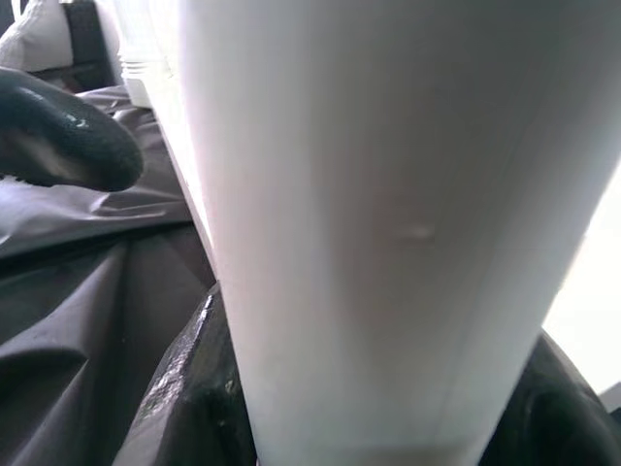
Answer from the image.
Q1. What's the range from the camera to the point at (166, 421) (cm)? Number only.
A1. 5.4

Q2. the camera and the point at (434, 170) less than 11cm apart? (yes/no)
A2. yes

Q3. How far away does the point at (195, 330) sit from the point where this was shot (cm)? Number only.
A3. 6.5

